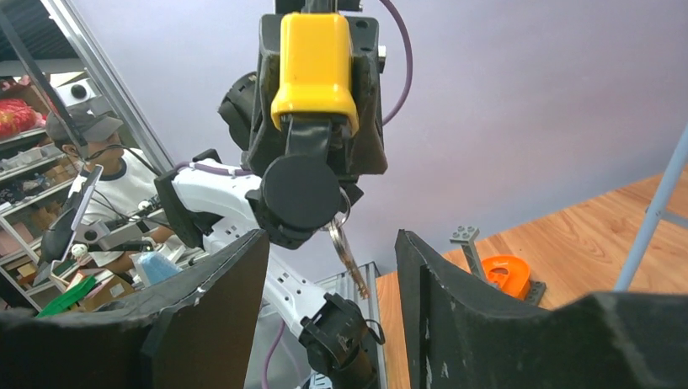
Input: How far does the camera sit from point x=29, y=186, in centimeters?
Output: I'd estimate 376.2 cm.
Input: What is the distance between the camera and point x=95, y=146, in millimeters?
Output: Roughly 709 mm.
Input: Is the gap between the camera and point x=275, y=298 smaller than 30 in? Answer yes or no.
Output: Yes.
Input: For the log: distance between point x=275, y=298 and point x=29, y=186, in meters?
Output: approx 4.604 m
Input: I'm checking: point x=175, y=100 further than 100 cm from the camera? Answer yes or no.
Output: No.
